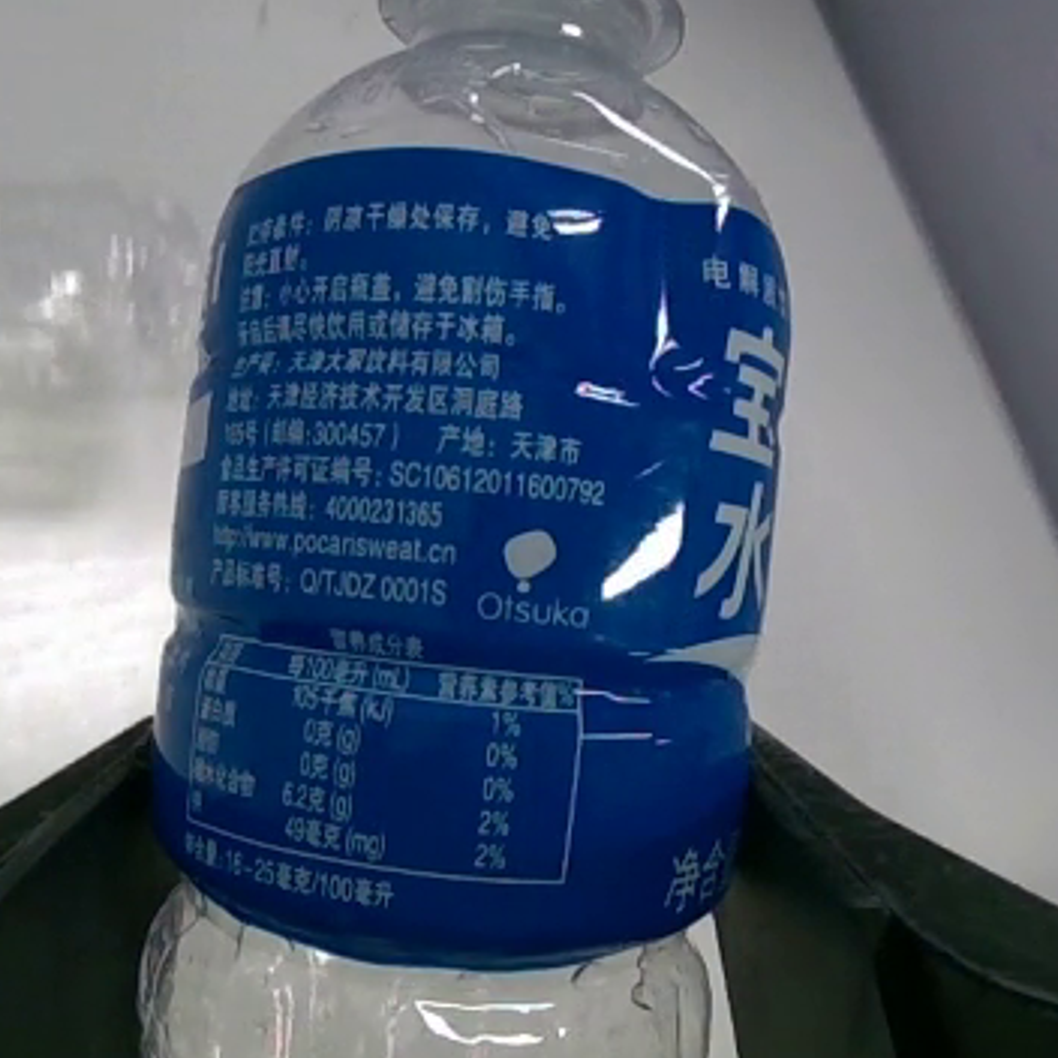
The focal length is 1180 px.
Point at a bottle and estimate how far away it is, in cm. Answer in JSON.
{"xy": [479, 437], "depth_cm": 10.1}
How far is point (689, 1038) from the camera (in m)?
0.13
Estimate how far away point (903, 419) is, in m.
0.66
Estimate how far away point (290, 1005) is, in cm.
11.2
